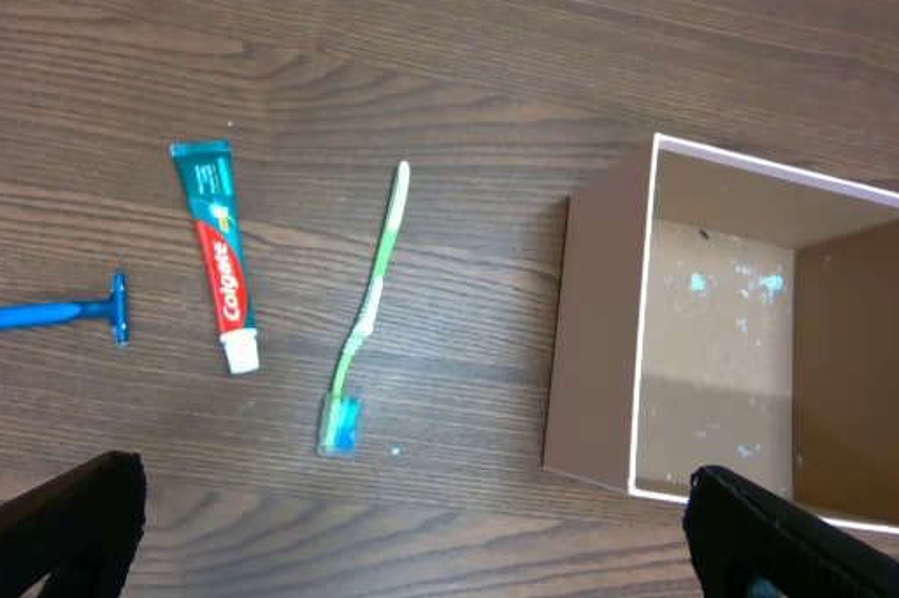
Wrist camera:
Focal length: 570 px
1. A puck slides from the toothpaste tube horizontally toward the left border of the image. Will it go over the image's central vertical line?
No
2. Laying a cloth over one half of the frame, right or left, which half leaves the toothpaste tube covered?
Left
